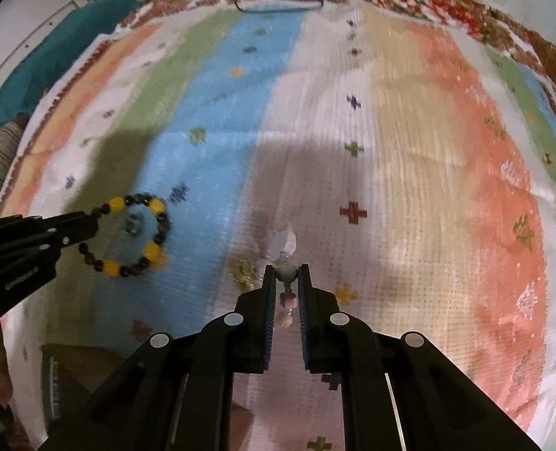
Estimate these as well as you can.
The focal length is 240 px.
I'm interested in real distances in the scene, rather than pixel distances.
1. Distance, the spot at 182,179 to the spot at 220,168?
~35 mm
2. Work out how far the spot at 184,149 is from the spot at 243,84.
~100 mm
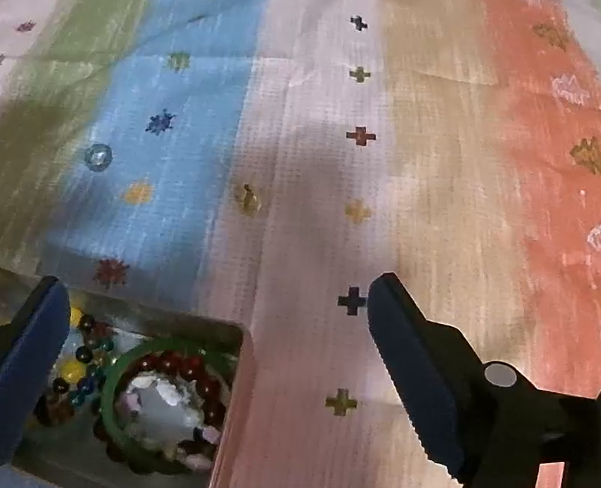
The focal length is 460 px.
3. Distance, the spot at 313,276 to the spot at 232,220?
~60 mm
4. Work out how far the spot at 340,285 is from the spot at 248,9.
~250 mm
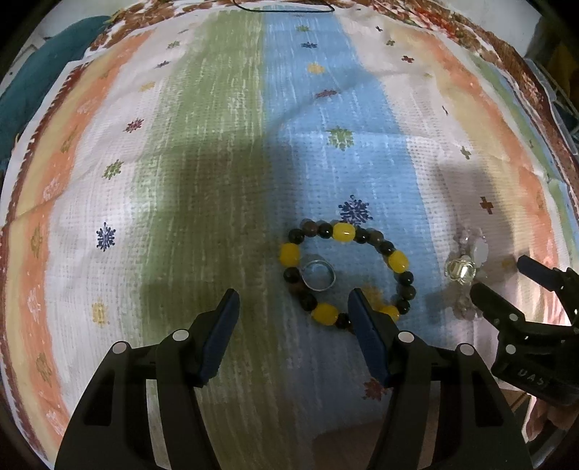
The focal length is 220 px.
5. Distance, the spot at 348,280 to the spot at 294,96?
~157 mm
6. Work out how far the spot at 354,299 is from the spot at 406,381.
~53 mm
